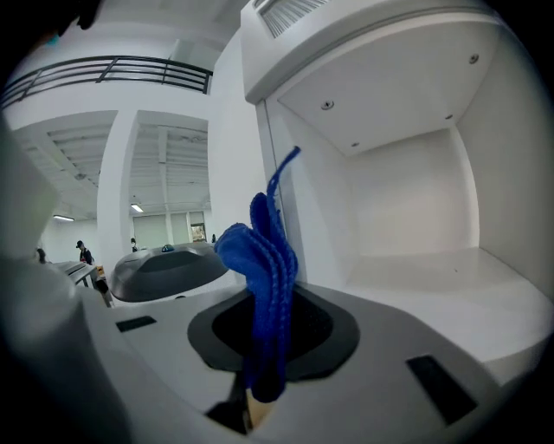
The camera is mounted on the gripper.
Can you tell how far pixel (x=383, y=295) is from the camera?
12.1 cm

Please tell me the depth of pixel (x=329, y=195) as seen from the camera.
16.4 cm

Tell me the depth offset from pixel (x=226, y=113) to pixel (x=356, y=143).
-59.0 cm

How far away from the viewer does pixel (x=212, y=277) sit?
41.5 cm

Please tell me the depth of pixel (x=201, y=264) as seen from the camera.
40.4 cm

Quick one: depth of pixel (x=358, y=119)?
13.3 cm

